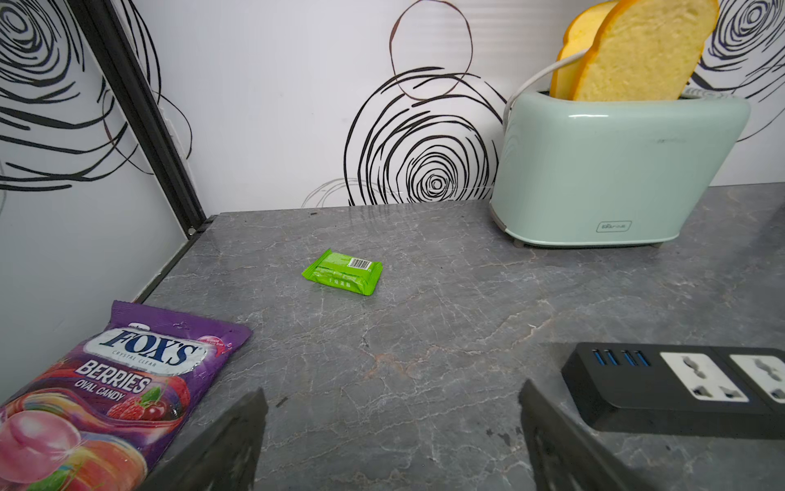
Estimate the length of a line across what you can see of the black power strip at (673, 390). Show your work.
Real span ≈ 6.0 cm
Endpoints: (672, 433), (675, 345)
Apparent span = √((675 − 672)² + (433 − 345)²) = 88 px
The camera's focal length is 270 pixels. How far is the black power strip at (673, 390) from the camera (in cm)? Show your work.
Depth = focal length × real span / apparent span = 270 × 6.0 / 88 = 18.4 cm
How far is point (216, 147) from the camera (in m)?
0.440
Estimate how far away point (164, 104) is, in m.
0.405
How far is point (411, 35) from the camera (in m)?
0.384
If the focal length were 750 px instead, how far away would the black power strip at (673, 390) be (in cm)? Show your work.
Depth = focal length × real span / apparent span = 750 × 6.0 / 88 = 51.1 cm
